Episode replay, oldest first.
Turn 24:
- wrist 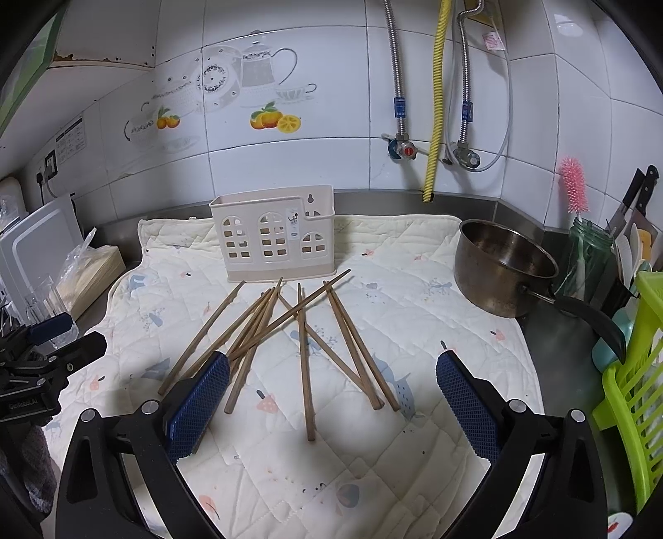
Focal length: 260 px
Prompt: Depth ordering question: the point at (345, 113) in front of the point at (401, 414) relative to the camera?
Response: no

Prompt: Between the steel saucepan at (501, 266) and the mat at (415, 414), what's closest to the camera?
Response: the mat

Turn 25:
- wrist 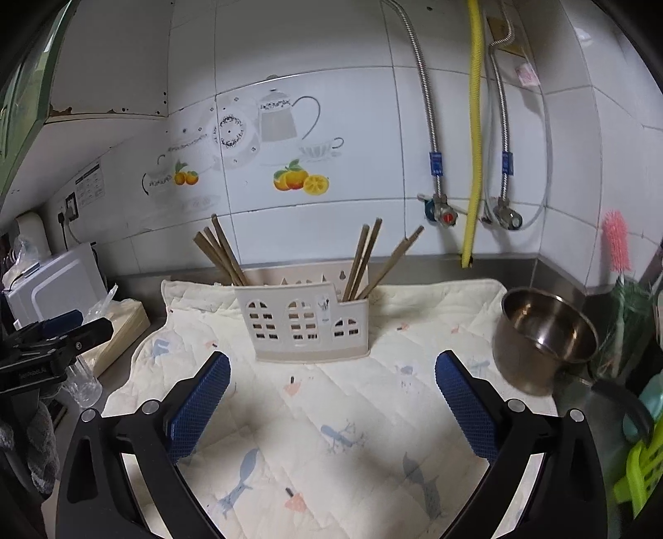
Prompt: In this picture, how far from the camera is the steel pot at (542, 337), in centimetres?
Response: 32.9 centimetres

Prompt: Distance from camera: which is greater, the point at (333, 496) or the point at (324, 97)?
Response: the point at (324, 97)

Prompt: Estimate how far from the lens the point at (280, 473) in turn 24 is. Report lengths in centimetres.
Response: 17.4 centimetres

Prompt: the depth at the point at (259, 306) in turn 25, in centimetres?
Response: 35.5 centimetres

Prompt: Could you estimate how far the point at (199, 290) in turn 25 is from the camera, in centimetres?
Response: 48.8 centimetres

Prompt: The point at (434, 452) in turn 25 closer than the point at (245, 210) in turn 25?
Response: yes

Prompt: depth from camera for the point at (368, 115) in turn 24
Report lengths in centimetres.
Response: 41.0 centimetres

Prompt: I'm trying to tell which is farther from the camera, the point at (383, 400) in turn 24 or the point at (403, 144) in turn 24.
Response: the point at (403, 144) in turn 24

